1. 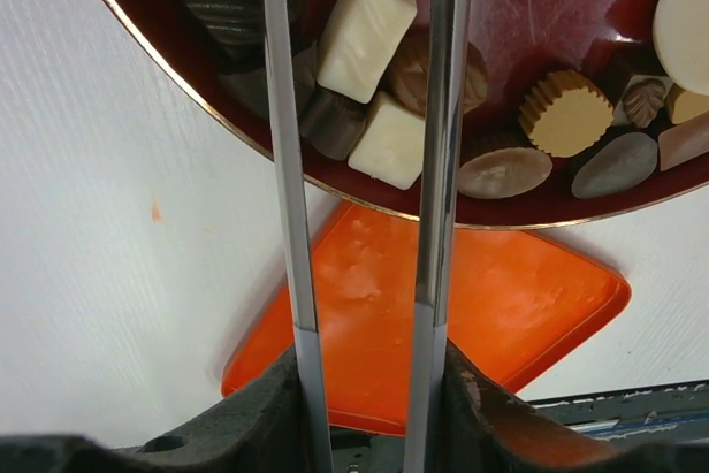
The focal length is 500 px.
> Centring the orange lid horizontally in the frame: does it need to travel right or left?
Left
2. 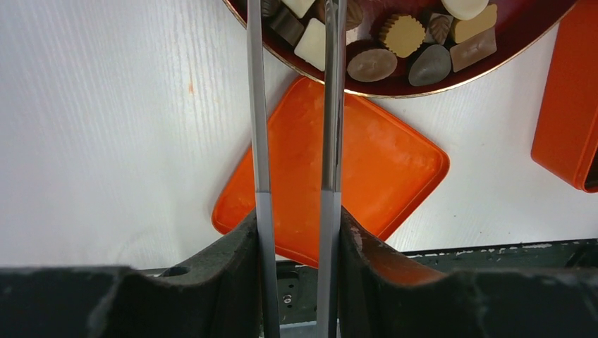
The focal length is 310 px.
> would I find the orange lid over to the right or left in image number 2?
Right
